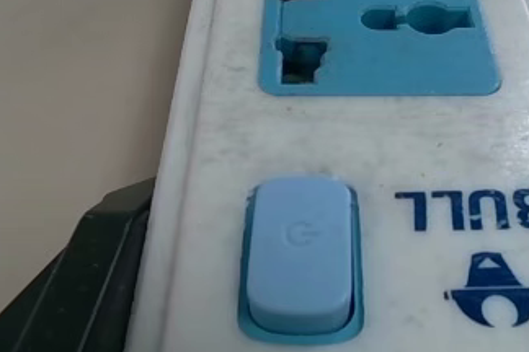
Prompt: How far is the light blue switch from where the picture was taken?
Response: Its depth is about 0.066 meters.

Prompt: Looking at the picture, what's the actual width of the light blue switch?
Response: About 0.011 meters, judging by the image.

